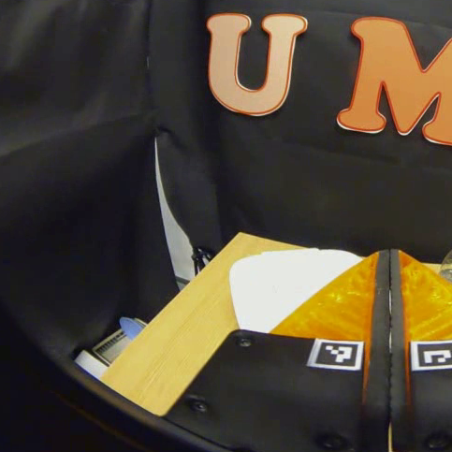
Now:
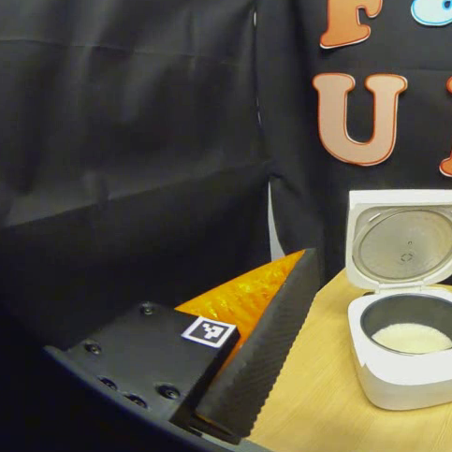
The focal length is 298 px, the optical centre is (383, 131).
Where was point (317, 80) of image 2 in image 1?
[212, 20]
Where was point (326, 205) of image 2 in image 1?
[218, 163]
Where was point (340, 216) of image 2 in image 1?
[232, 175]
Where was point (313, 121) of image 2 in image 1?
[204, 66]
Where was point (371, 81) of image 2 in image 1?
[269, 22]
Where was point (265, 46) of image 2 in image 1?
out of view
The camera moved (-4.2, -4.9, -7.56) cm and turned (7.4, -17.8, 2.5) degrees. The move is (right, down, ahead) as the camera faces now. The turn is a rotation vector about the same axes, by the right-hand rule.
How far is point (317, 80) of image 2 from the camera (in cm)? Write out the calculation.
Match in image 1: (212, 20)
Lens distortion: too large to triangulate
Depth ~ 95.0 cm
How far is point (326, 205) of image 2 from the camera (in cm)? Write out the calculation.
Match in image 1: (218, 163)
Lens distortion: too large to triangulate
Depth ~ 103.6 cm
